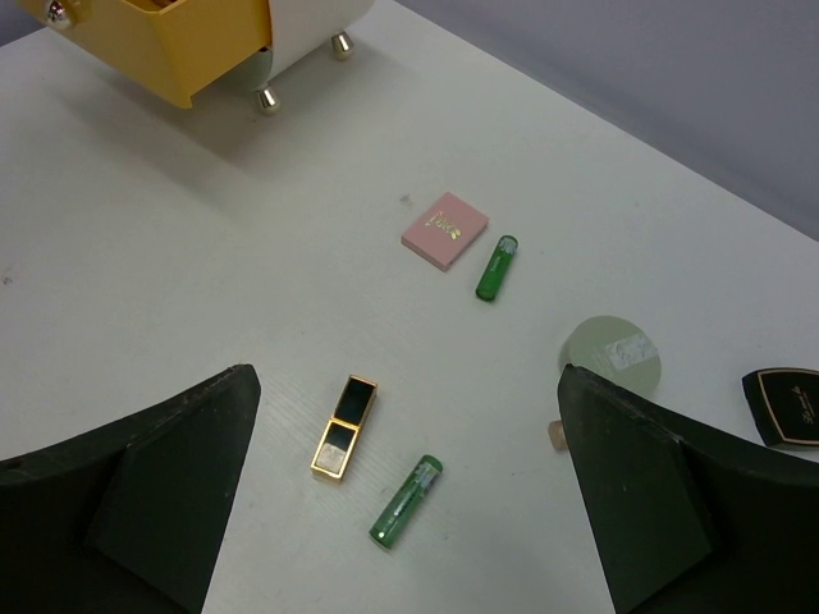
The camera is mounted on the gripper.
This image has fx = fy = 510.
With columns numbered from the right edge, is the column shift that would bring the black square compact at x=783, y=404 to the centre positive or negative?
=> Positive.
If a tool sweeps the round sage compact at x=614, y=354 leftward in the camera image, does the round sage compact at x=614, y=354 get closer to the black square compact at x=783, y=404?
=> No.
